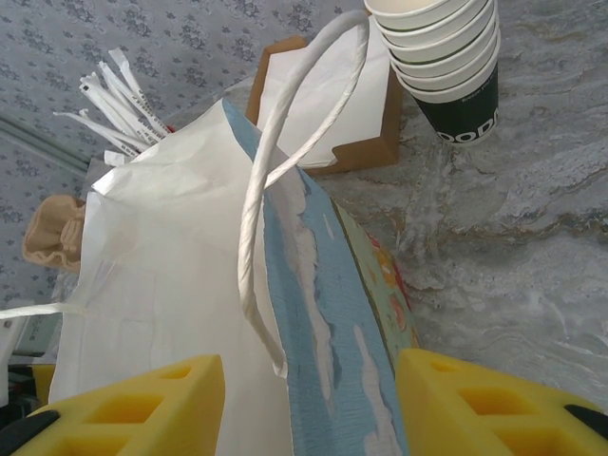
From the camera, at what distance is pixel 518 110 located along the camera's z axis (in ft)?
1.265

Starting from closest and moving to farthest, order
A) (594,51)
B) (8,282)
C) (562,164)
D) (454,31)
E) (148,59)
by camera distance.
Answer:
(454,31) < (562,164) < (594,51) < (148,59) < (8,282)

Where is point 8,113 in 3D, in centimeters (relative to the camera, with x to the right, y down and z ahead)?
(-63.1, -24.4, 78.0)

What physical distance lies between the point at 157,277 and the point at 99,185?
0.068 meters

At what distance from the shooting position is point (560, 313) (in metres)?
0.304

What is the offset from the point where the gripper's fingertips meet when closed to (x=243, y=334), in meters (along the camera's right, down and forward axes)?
(-0.045, 0.041, 0.174)

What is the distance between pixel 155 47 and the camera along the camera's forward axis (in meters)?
0.639

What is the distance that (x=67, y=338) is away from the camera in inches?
7.56

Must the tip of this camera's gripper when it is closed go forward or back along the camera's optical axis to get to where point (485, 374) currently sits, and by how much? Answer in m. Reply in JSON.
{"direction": "back", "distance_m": 0.019}

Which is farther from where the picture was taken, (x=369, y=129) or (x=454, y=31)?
(x=369, y=129)

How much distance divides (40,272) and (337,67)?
756mm

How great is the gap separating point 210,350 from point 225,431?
0.052 m

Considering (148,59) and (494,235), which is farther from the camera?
(148,59)

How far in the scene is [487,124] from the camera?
0.372 metres

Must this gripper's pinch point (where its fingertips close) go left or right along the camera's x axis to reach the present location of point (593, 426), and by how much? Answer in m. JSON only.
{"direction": "right", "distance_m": 0.043}

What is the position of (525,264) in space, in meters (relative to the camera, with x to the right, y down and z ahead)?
(0.198, 0.032, 0.330)

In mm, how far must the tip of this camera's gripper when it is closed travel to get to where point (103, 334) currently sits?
162

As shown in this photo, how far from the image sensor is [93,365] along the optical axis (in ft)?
0.638

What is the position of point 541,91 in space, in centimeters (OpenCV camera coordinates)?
(24.4, -14.2, 38.0)

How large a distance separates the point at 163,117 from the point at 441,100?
64.0cm

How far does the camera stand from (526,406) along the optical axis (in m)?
0.064

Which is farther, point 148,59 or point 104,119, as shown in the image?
point 104,119

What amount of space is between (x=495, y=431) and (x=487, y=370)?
0.070 ft

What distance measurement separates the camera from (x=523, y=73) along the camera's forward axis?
1.305 feet

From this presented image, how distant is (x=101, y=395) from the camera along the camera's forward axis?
0.231 feet

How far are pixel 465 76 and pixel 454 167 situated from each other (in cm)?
11.8

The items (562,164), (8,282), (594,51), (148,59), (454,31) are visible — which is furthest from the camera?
(8,282)
